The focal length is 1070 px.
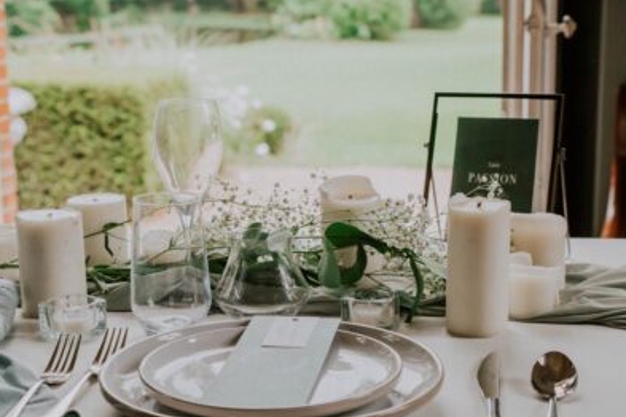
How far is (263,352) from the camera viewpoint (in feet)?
3.58

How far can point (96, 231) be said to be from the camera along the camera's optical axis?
152 cm

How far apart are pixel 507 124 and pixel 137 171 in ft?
14.6

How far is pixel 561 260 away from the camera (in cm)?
145

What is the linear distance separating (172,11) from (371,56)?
7.37ft

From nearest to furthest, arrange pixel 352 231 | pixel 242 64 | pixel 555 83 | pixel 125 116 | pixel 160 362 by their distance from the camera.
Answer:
pixel 160 362, pixel 352 231, pixel 555 83, pixel 125 116, pixel 242 64

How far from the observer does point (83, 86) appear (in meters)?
5.77

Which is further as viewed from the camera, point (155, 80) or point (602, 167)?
point (155, 80)

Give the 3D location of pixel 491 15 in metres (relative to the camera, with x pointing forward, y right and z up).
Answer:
(11.06, 1.82, 1.97)

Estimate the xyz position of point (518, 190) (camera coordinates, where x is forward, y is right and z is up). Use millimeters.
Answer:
(1536, 292, 26)

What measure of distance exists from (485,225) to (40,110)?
495 cm

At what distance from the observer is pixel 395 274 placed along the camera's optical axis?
142 cm

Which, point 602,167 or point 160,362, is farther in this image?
point 602,167

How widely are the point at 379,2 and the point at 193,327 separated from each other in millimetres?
9963

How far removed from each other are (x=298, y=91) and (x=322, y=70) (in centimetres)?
45

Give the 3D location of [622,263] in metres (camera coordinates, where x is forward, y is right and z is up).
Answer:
(1.62, 0.46, -0.08)

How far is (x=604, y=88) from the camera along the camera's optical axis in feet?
10.0

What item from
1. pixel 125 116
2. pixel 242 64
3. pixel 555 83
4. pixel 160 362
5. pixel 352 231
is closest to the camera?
pixel 160 362

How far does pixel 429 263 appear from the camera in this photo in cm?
138

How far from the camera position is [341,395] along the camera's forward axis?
3.34 feet

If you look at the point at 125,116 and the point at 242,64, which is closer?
the point at 125,116

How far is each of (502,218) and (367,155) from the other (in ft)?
26.1

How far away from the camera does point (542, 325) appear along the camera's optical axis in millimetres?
1314
